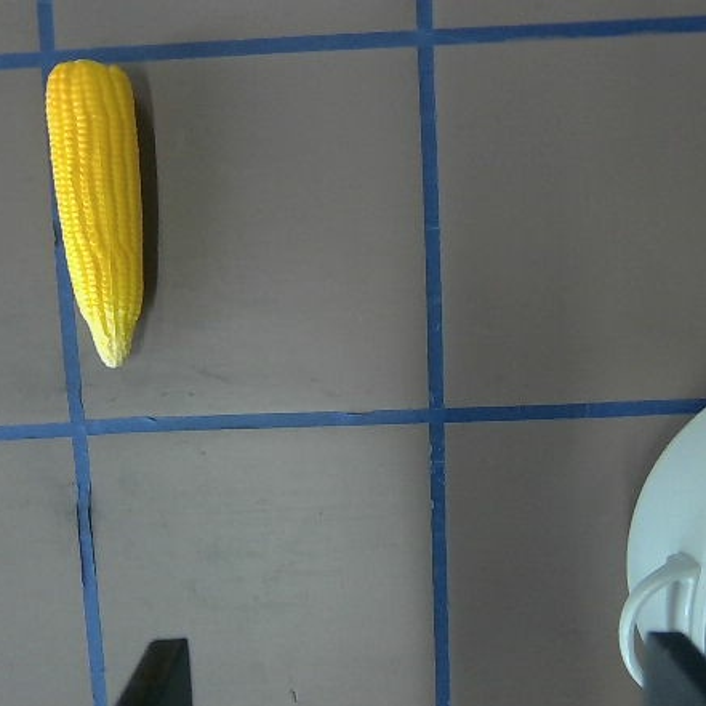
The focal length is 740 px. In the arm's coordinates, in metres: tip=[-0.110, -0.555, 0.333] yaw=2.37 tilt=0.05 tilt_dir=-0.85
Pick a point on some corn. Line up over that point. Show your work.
Corn: pixel (90, 108)
Going straight down, the gripper lands at: (396, 422)
Gap right in the picture ≈ -0.178 m
Gap up in the picture ≈ 0.193 m
Picture right, in the arm's axes = (cos(yaw), sin(yaw)) = (cos(2.37), sin(2.37)) = (-0.717, 0.697)
Picture up, in the arm's axes = (-sin(yaw), cos(yaw)) = (-0.697, -0.717)
Move = gap right × picture right + gap up × picture up = -0.178 × (-0.717, 0.697) + 0.193 × (-0.697, -0.717) = (-0.007, -0.262) m
Goal = tip + move = (-0.110, -0.555) + (-0.007, -0.262) = (-0.117, -0.817) m
Distance to move = √((-0.007)² + (-0.262)²) = 0.262 m
Lined up before moving (within 0.02 m)? 0.262 ≥ 0.02, so no
